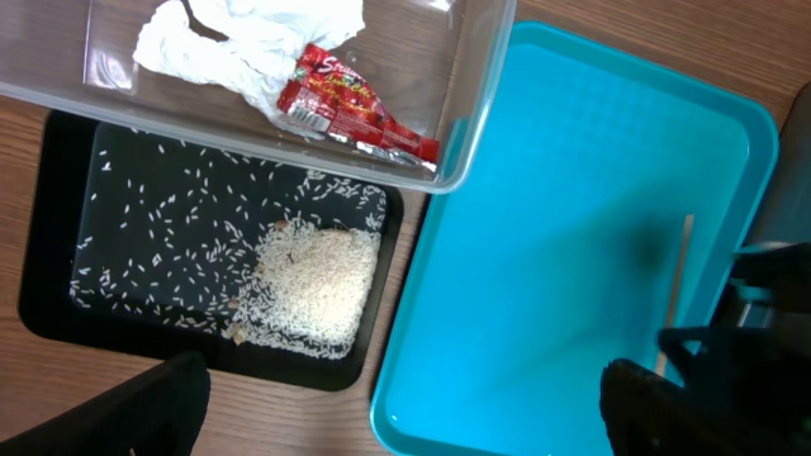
Quick one: fingertip distance to the red wrapper at 331,101 (metres)?
Answer:
0.272 m.
How deep is the black tray at 131,333 relative to the fingertips, in the gripper's pointing direction (metres)?
Answer:
0.208 m.
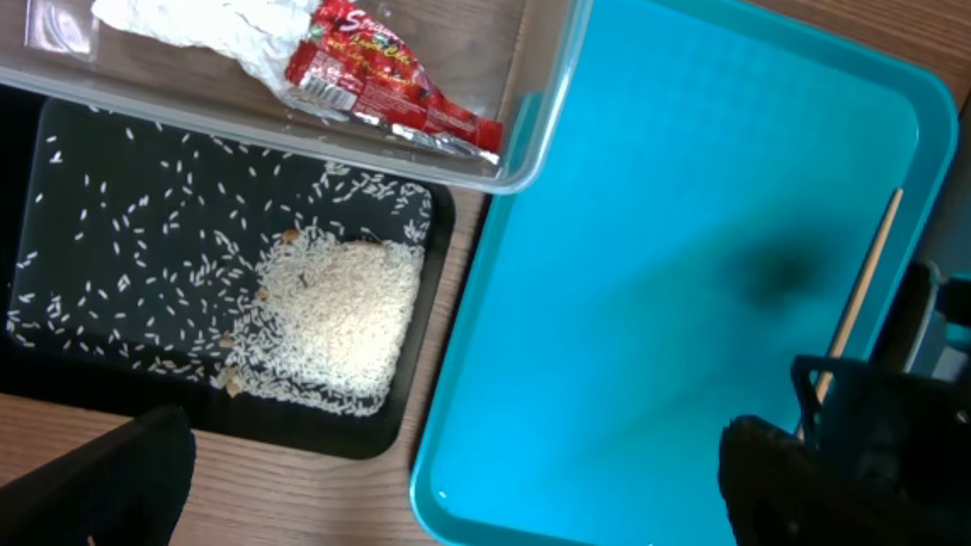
Quick one: fingertip distance to the red wrapper at 357,70 (metres)?
Answer:
0.272 m.
How deep is the black tray at 62,376 relative to the fingertips, in the gripper's pointing direction (metres)?
Answer:
0.207 m.
